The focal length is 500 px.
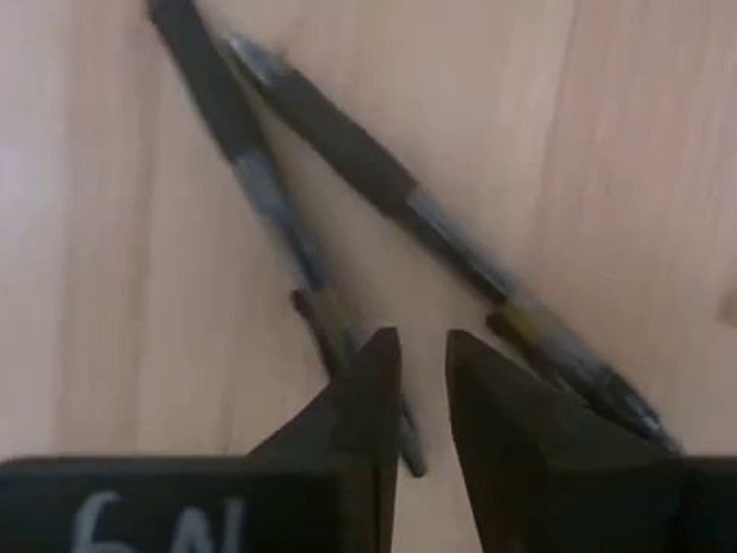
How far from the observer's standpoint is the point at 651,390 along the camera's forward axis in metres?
0.12

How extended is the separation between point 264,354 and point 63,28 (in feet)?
0.30

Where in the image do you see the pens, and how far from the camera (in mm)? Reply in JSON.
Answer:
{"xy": [346, 146], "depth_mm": 110}

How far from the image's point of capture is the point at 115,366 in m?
0.13

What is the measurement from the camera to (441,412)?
0.12 m

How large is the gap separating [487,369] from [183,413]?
0.283 feet

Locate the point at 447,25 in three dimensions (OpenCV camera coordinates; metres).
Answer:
(0.018, -0.056, 0.110)

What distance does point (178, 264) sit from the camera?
0.12 meters

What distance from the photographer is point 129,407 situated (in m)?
0.13

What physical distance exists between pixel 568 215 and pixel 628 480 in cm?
8.2

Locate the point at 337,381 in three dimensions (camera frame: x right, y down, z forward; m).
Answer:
(-0.005, 0.016, 0.078)

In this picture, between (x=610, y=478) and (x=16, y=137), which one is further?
(x=16, y=137)

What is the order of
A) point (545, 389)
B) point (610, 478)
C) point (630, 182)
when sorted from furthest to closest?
point (630, 182) → point (545, 389) → point (610, 478)

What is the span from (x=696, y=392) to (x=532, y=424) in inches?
3.03

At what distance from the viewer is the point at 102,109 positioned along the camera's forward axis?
0.398ft

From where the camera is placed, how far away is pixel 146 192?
0.12 metres

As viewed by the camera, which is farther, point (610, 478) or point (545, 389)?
point (545, 389)

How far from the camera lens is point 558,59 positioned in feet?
0.35
